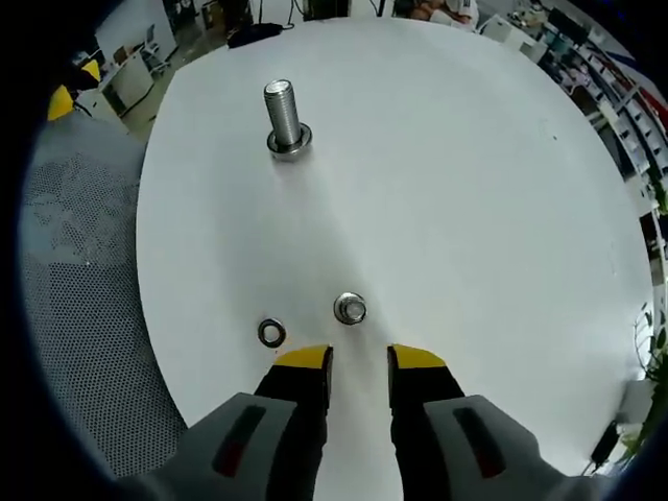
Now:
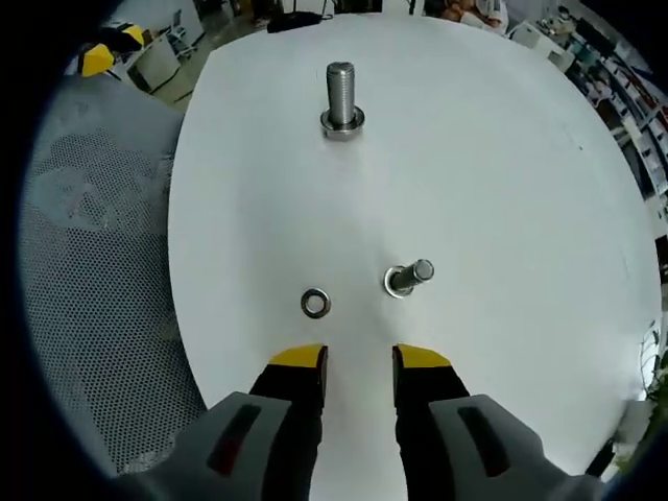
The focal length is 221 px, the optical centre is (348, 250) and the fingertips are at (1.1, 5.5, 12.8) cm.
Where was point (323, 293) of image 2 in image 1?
[277, 322]
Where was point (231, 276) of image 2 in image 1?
[195, 306]
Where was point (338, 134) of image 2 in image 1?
[285, 155]
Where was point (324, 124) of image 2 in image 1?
[270, 147]
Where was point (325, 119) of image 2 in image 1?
[272, 141]
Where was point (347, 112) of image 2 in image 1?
[292, 132]
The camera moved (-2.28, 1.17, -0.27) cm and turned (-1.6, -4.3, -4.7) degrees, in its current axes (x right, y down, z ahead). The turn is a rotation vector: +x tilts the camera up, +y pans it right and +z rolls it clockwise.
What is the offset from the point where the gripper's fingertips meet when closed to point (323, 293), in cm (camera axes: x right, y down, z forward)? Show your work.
In image 1: (277, 322)
Lens distortion: too large to triangulate
Depth by eye ~ 14.2 cm
Right of the camera = (x - centre x) * depth / focal length = (323 - 348) * 14.2 / 221 = -1.6 cm
Down from the camera = (y - centre y) * depth / focal length = (293 - 250) * 14.2 / 221 = 2.8 cm
Offset = (right, down, depth) - fingertips = (-1.6, 2.8, 14.2) - (1.1, 5.5, 12.8) = (-2.7, -2.7, 1.4) cm
Between the fingers? no
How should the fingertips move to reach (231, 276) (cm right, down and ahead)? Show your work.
In image 1: (195, 306)
Lens distortion: too large to triangulate
Depth by eye ~ 14.7 cm
Right of the camera ~ -8.7 cm
Down from the camera ~ 1.9 cm
Offset = (right, down, depth) - fingertips = (-8.7, 1.9, 14.7) - (1.1, 5.5, 12.8) = (-9.8, -3.6, 1.9) cm
Between the fingers? no
